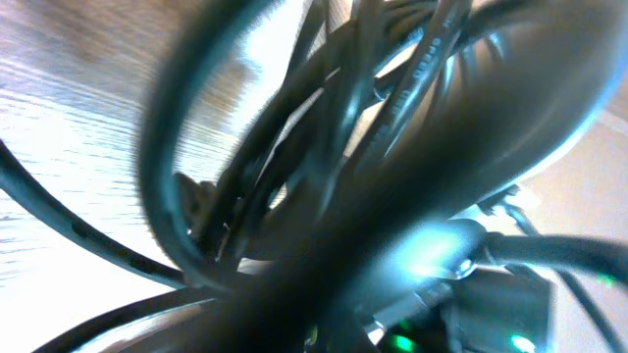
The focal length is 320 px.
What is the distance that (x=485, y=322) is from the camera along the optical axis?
203 millimetres

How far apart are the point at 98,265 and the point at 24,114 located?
0.131m

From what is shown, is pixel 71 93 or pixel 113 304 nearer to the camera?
pixel 71 93

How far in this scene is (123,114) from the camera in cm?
16.0

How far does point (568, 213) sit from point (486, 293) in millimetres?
713

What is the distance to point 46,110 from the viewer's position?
13.4 cm

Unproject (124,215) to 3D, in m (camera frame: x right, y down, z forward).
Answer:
(-0.125, 0.025, 0.206)

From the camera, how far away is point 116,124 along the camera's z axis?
16.0cm

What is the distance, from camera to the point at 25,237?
0.166 meters

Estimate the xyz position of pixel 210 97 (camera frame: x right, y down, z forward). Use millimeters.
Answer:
(-64, -49, 194)

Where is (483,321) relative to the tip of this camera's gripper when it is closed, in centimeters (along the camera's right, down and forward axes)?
(11.0, 5.9, 10.9)

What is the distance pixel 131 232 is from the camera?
0.223 m

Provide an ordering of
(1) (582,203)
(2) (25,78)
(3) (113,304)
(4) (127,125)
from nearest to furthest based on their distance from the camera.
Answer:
(2) (25,78) < (4) (127,125) < (3) (113,304) < (1) (582,203)

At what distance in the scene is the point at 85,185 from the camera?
0.172 meters

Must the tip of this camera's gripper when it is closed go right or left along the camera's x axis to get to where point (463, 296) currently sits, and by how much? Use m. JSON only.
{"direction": "right", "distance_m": 0.102}

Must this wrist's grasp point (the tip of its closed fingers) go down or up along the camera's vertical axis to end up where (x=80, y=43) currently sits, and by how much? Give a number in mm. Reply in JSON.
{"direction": "up", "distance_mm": 88}

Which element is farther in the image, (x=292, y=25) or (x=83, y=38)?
(x=292, y=25)

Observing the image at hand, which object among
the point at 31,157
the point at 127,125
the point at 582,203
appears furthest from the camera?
the point at 582,203

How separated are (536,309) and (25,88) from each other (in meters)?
0.281

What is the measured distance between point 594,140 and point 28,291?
986 millimetres

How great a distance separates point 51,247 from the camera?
18.2cm

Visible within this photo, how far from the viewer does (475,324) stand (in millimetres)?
207

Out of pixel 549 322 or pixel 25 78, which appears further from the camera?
pixel 549 322

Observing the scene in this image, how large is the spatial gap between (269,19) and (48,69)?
0.111 metres

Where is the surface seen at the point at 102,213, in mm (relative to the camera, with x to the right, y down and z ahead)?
(-129, 22, 193)

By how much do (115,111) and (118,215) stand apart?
0.079m

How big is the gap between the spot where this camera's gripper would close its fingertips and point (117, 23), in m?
0.132
